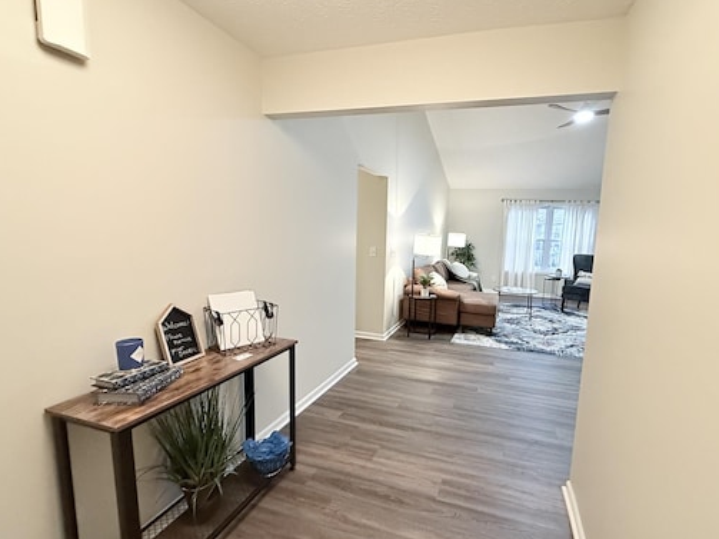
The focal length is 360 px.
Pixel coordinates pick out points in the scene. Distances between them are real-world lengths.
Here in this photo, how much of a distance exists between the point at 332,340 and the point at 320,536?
1.73 metres

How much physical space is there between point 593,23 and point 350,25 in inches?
44.9

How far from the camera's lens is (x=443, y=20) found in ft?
5.68

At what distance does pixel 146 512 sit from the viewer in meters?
1.78

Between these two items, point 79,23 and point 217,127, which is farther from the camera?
point 217,127

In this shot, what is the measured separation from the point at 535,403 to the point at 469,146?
4797 millimetres

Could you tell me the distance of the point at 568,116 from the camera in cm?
496

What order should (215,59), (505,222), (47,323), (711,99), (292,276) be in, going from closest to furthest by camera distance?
(711,99)
(47,323)
(215,59)
(292,276)
(505,222)

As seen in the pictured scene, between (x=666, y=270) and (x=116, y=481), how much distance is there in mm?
1828

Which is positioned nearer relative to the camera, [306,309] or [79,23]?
[79,23]

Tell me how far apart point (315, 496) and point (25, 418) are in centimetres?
131

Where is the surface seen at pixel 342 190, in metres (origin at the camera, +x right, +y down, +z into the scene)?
(-0.12, -0.67, 3.21)

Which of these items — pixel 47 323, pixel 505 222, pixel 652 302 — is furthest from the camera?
pixel 505 222

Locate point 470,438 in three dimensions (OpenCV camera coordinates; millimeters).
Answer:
(803, 1201, 2476)

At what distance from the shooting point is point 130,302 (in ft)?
5.38

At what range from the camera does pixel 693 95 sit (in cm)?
86

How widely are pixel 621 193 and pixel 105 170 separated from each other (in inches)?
81.6

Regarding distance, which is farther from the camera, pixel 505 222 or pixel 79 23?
pixel 505 222

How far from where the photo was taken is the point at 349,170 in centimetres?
332

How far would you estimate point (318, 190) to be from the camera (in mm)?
2863

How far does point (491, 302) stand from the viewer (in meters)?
4.86

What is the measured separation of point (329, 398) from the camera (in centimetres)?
312

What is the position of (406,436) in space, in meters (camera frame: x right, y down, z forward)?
(0.35, 1.19, 2.51)
